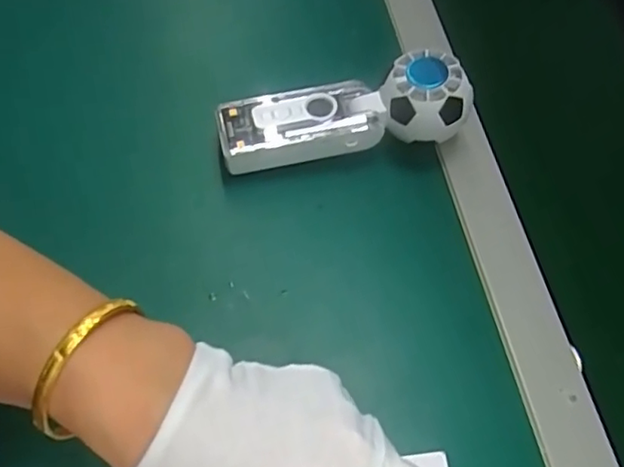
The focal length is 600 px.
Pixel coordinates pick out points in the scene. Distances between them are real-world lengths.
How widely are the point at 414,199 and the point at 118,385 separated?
29.8cm

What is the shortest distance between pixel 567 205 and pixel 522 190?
4.5 centimetres

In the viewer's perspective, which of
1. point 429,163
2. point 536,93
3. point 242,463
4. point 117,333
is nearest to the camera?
point 242,463

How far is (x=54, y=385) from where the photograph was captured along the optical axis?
221 mm

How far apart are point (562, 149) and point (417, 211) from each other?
15.3 centimetres

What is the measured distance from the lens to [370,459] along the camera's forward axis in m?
0.23

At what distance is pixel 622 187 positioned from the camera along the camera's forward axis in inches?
21.05

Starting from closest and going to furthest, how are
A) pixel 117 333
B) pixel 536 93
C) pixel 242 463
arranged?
pixel 242 463
pixel 117 333
pixel 536 93

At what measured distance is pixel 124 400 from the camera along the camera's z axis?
222 millimetres

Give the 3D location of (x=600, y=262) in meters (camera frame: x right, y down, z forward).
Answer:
(0.267, 0.027, 0.558)

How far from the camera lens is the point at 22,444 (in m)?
0.30

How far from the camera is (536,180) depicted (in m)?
0.53

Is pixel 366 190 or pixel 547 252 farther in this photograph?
pixel 547 252

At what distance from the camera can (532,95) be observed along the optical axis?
0.53m

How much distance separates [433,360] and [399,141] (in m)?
0.24

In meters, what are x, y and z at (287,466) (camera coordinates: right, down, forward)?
(-0.009, 0.083, 0.214)

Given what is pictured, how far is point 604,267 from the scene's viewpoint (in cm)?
55.9

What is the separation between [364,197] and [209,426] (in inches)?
10.96

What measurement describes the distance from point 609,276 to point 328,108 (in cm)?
33.6

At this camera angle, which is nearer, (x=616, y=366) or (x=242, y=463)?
(x=242, y=463)

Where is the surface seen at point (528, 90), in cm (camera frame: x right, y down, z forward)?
(19.0, -12.6, 52.8)

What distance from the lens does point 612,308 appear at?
568mm

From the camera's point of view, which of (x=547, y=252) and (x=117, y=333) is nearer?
(x=117, y=333)
